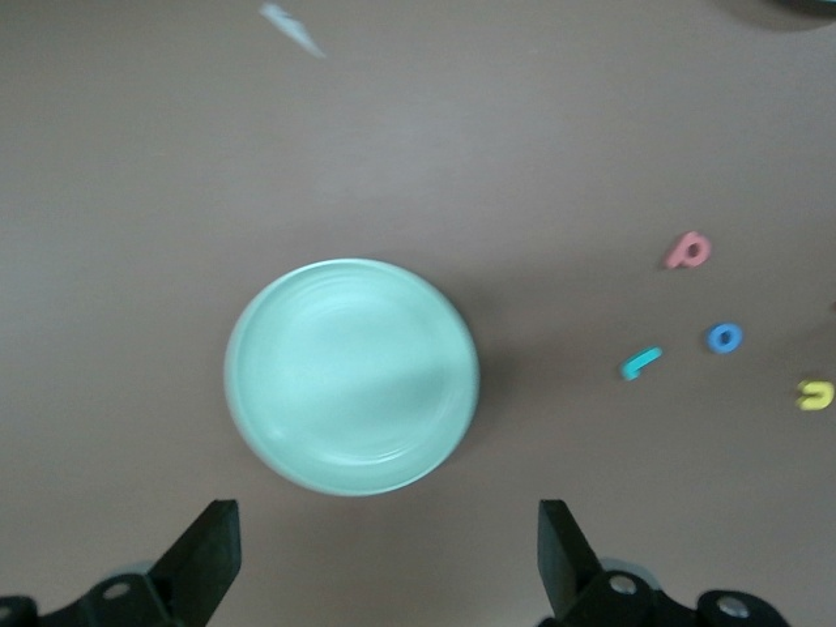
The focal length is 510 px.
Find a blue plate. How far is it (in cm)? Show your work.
Position in the image: (353, 365)
Endpoints: (225, 376), (477, 376)
Size in pixels = 477 - 225 = 252 px
True size: about 20.0 cm
Depth = focal length * true size / size in pixels = 510 * 20.0 / 252 = 40.5 cm
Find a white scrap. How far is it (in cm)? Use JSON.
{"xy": [297, 26], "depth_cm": 37.7}
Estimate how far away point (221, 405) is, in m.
0.43
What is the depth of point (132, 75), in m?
0.38
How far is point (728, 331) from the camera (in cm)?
41.7
